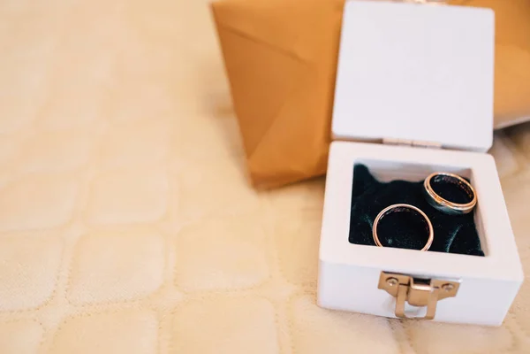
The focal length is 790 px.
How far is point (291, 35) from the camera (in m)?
0.30
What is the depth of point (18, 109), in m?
0.35
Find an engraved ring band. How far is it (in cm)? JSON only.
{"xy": [444, 202], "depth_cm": 27.3}
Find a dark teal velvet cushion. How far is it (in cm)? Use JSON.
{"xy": [409, 221], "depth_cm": 27.8}
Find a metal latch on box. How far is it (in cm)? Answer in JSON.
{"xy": [417, 292], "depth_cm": 24.9}
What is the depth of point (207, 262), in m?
0.28
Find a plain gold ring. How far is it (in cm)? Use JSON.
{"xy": [403, 209], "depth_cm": 27.8}
